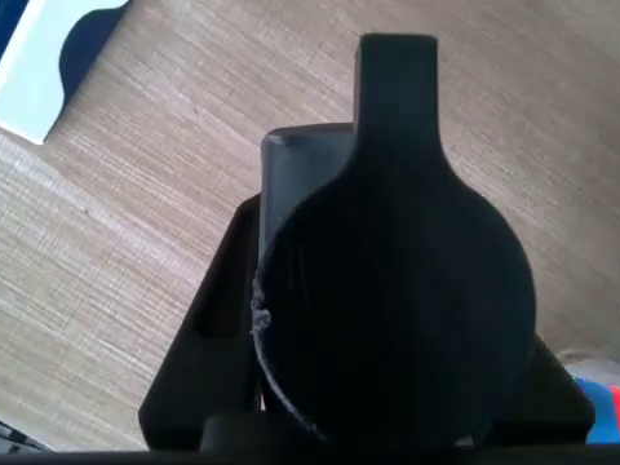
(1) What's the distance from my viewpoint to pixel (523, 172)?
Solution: Roughly 26.8 cm
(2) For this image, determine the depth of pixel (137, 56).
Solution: Roughly 23.4 cm
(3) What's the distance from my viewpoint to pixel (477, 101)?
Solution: Roughly 26.3 cm
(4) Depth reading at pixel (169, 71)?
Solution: Roughly 23.8 cm
